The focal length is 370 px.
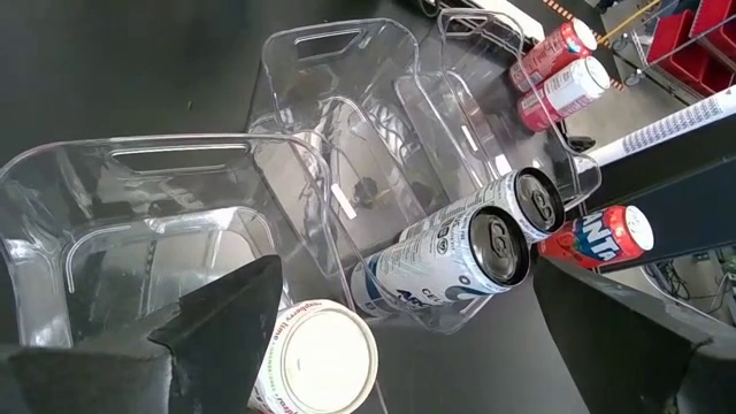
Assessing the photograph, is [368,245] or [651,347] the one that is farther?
[368,245]

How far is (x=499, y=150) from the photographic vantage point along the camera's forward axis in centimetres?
56.0

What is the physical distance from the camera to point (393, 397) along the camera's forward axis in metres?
0.337

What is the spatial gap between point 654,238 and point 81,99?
170.2 cm

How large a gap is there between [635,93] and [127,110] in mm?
4216

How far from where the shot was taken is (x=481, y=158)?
1.735 feet

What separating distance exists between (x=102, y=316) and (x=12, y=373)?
10.45 inches

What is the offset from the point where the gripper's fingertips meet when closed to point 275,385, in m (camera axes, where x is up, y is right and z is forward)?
(-0.069, -0.059, 0.074)

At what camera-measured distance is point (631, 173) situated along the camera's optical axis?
1.497 metres

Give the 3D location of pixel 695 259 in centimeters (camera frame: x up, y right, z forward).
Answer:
(-36.2, 231.0, 265.1)

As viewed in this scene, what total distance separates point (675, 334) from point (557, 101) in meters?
0.574

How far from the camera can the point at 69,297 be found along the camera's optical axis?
0.242m

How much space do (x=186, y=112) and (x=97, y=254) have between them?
14.1cm

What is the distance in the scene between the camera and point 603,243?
0.436 meters

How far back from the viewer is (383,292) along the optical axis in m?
0.297

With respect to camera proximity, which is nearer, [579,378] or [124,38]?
[579,378]

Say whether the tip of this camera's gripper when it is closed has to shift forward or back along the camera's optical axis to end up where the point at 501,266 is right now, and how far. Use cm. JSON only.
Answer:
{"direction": "forward", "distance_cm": 12.5}

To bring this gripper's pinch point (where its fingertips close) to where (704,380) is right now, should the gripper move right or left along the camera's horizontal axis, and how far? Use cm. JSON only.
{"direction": "right", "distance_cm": 4.1}

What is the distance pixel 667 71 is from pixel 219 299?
14.707ft

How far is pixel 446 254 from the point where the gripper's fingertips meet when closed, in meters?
0.135

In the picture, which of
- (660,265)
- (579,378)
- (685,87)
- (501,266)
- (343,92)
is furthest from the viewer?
(685,87)

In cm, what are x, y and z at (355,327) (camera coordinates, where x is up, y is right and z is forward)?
(-6.6, -1.0, 20.9)

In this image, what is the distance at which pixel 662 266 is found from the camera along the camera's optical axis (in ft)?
8.244

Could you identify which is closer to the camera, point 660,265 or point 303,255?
point 303,255

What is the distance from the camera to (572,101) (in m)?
0.547

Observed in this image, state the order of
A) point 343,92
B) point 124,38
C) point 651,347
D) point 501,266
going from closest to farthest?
point 651,347 < point 501,266 < point 124,38 < point 343,92

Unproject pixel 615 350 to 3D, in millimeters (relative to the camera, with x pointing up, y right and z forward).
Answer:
(-29, 49, 75)
